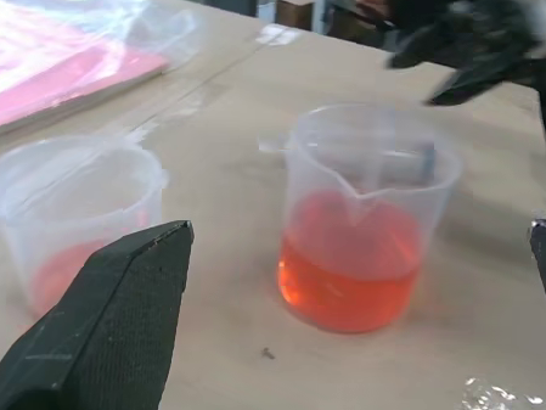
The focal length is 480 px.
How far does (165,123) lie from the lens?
1.458ft

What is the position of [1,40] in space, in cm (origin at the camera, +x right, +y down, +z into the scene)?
(-26.3, -16.1, 48.8)

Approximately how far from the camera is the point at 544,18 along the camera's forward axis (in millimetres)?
289

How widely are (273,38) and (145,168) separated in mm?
462

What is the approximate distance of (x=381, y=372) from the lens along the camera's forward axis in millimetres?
245

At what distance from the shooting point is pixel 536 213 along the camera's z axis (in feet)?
1.22

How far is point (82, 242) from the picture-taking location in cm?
22.5

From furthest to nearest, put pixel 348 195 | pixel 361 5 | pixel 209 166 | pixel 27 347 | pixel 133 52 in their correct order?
1. pixel 361 5
2. pixel 133 52
3. pixel 209 166
4. pixel 348 195
5. pixel 27 347

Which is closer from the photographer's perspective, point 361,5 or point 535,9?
point 535,9

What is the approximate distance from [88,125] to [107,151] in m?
0.20

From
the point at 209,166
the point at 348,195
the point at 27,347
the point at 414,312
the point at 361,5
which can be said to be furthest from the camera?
the point at 361,5

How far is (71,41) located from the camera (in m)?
0.50

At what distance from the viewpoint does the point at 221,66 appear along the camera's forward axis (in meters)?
0.56

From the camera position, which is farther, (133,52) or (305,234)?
(133,52)

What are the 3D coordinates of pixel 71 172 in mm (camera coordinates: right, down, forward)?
(-103, -17, 254)

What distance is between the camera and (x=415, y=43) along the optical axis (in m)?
0.35

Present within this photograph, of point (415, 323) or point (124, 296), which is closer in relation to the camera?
point (124, 296)

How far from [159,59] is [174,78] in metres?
0.03

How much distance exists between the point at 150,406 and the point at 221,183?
298 mm

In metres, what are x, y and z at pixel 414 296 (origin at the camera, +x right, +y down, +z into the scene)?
(0.088, 0.057, 0.290)

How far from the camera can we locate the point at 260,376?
239 millimetres

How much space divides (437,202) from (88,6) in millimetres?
490

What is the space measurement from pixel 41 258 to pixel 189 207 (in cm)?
12.7
